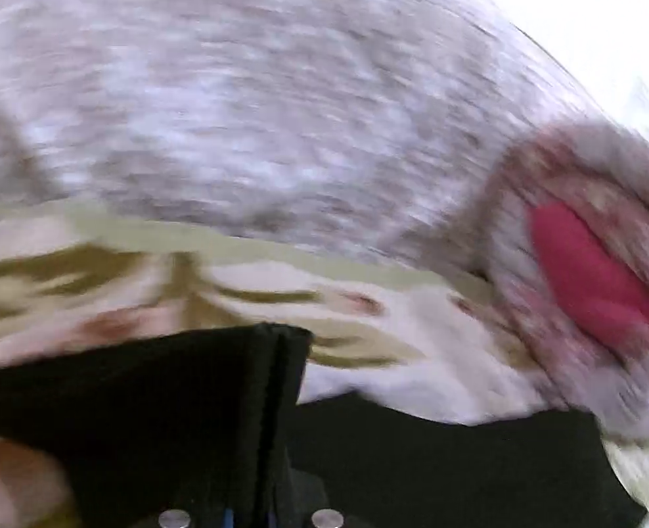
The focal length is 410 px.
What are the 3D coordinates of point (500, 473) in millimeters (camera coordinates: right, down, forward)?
(153, 160, 278)

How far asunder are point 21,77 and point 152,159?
0.197 meters

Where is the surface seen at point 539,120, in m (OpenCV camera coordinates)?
(0.381, -0.260, 0.604)

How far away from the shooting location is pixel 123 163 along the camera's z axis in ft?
1.383

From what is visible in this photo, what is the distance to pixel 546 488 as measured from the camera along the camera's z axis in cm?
27.2

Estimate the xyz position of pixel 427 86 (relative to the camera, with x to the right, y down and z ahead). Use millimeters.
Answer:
(150, -249, 516)

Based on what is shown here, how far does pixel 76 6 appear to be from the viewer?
345mm

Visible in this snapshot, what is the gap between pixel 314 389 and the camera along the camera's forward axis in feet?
1.016

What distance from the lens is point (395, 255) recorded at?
2.046ft

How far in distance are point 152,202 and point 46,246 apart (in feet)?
0.544

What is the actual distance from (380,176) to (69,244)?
40.0 cm

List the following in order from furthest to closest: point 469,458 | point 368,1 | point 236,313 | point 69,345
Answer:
point 368,1, point 236,313, point 469,458, point 69,345

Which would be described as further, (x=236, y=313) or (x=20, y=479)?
(x=236, y=313)

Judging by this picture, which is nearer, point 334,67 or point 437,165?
point 334,67

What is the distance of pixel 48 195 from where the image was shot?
1.277 feet

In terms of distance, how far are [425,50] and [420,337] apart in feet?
1.248

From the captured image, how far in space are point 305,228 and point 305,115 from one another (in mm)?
152

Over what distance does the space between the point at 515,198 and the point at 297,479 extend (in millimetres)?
639

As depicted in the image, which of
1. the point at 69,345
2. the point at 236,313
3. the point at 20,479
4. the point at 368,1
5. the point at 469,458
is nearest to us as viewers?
the point at 20,479

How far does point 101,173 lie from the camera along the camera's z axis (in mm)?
415

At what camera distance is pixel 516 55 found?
0.550 meters

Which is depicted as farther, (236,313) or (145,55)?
(145,55)

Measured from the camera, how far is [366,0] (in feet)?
1.495
